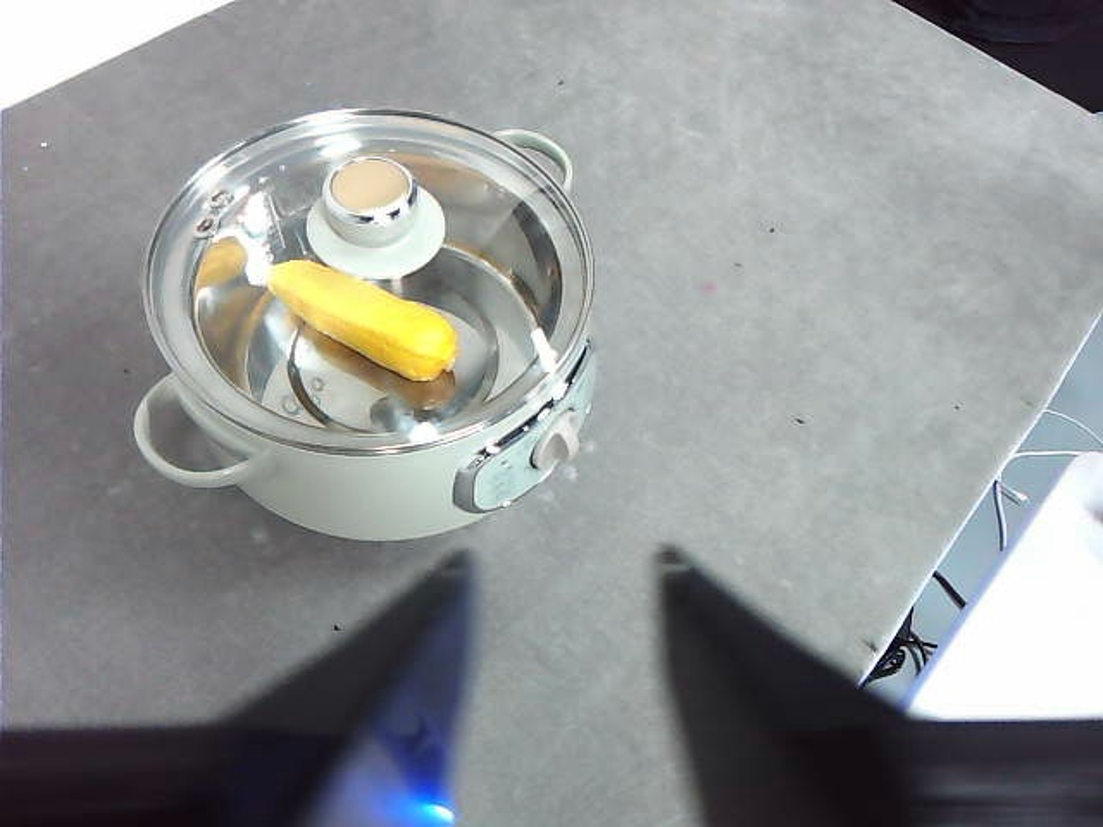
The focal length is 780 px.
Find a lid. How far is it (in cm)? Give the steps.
Position in the image: (419, 205)
Edges: (145, 281), (590, 281)
Span in pixels = 590 − 145 = 445 px
Physical span ≈ 23.8 cm
Depth = focal length × physical span ÷ span in pixels = 780 × 23.8 ÷ 445 = 41.7 cm
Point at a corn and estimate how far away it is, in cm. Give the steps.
Position in the image: (400, 335)
Edges: (271, 269), (454, 361)
Span in pixels = √((454 − 271)² + (361 − 269)²) = 205 px
Physical span ≈ 12.8 cm
Depth = focal length × physical span ÷ span in pixels = 780 × 12.8 ÷ 205 = 48.7 cm
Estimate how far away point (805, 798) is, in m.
0.07
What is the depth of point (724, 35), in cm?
79.3
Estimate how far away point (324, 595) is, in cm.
47.8
